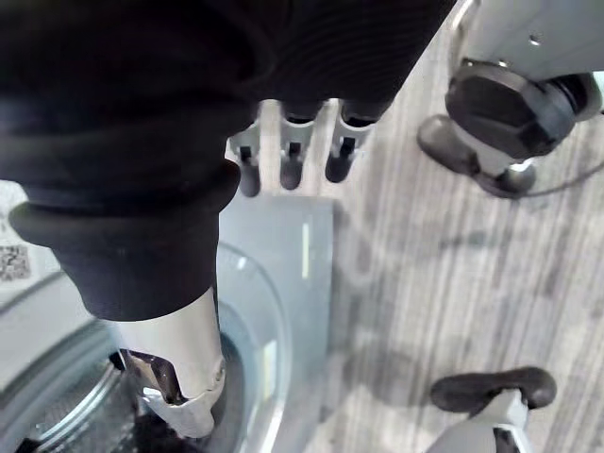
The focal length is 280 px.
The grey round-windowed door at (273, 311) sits 0.45m from the camera.
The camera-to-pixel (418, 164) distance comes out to 0.53m.
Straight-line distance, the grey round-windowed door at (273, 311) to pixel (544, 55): 0.41m.
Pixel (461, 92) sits 0.24m from the camera.
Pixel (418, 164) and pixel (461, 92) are 0.30m apart.
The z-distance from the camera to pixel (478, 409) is 0.52m.
